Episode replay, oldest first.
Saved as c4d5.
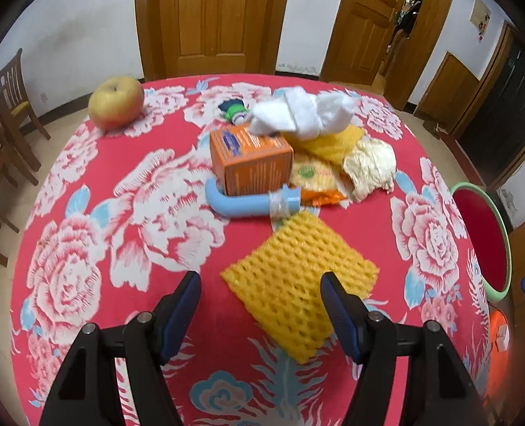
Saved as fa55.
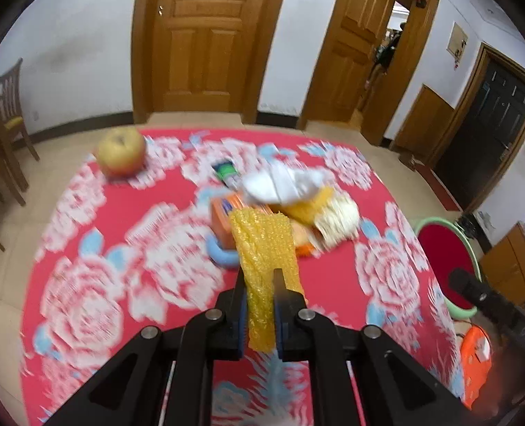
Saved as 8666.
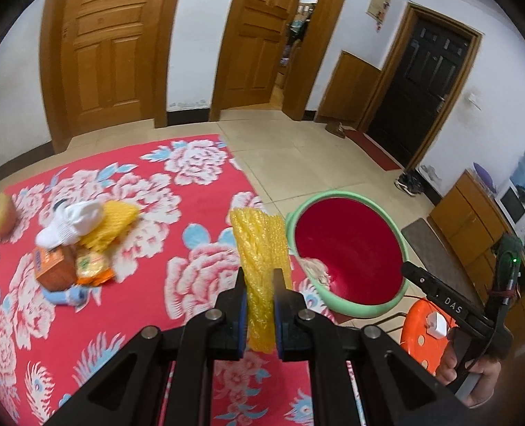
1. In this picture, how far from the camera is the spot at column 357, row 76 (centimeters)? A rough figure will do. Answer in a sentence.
The spot at column 357, row 76 appears at a camera distance of 176 cm.
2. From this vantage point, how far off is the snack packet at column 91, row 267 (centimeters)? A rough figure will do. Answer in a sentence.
The distance from the camera to the snack packet at column 91, row 267 is 16 cm.
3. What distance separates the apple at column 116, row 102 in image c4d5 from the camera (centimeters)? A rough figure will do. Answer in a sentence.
Relative to the camera, the apple at column 116, row 102 in image c4d5 sits at a depth of 17 cm.
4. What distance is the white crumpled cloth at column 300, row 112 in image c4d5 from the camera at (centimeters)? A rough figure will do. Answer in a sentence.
The image puts the white crumpled cloth at column 300, row 112 in image c4d5 at a depth of 13 cm.
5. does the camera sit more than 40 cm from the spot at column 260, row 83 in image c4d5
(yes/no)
No.
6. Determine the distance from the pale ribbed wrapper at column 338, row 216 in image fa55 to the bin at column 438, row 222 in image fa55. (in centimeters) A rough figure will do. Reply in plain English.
Straight-line distance, the pale ribbed wrapper at column 338, row 216 in image fa55 to the bin at column 438, row 222 in image fa55: 36 cm.
